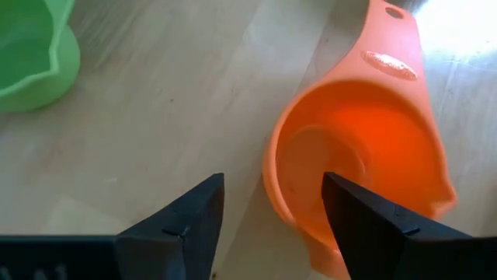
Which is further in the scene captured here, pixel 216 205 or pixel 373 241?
pixel 216 205

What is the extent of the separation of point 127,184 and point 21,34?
10.4 cm

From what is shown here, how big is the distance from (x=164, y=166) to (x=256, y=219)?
0.059 metres

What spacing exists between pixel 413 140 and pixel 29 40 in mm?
212

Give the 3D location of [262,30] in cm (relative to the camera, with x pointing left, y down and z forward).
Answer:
(-0.8, -7.3, 16.4)

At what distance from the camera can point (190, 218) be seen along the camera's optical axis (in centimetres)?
6.6

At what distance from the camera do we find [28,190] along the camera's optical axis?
12.9 cm

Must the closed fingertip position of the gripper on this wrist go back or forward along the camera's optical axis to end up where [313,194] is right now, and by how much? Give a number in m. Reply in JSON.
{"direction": "forward", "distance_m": 0.034}

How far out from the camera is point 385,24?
131 millimetres

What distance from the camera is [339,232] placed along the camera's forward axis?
88 mm

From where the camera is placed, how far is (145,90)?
14.7cm

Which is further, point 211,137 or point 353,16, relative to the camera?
point 353,16

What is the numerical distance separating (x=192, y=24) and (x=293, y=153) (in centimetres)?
10.3

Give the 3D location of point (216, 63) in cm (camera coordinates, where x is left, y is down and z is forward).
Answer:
(2.1, -4.9, 15.6)

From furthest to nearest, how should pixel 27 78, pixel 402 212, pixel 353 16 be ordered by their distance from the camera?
pixel 353 16 > pixel 27 78 > pixel 402 212

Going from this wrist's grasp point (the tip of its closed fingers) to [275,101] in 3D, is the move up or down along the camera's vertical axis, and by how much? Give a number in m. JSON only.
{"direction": "up", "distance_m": 0.045}

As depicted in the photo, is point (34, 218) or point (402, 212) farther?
point (34, 218)

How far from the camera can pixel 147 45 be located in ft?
0.501

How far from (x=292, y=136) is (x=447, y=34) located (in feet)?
0.475

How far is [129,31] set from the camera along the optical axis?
153 millimetres

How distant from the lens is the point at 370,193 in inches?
3.24

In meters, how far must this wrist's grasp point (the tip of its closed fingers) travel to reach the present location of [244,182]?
0.036

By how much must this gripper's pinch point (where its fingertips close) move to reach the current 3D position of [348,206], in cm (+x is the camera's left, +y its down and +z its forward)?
(-2.2, 0.2, -2.8)

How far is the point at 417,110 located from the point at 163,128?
0.422ft

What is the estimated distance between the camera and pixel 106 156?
137 mm

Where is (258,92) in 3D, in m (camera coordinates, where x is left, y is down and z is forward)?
(-0.005, -0.030, 0.155)

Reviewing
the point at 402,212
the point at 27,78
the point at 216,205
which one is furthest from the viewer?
the point at 27,78
